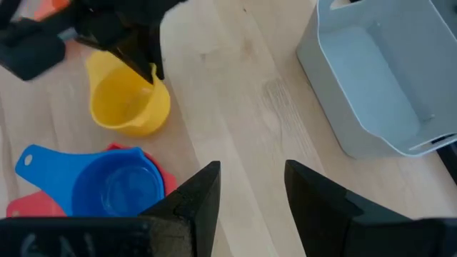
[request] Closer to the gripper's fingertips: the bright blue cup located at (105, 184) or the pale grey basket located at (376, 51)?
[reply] bright blue cup
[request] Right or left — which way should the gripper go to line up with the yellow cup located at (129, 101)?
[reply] left
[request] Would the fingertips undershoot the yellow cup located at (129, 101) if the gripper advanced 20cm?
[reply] nope
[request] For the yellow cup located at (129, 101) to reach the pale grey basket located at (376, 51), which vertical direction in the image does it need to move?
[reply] up
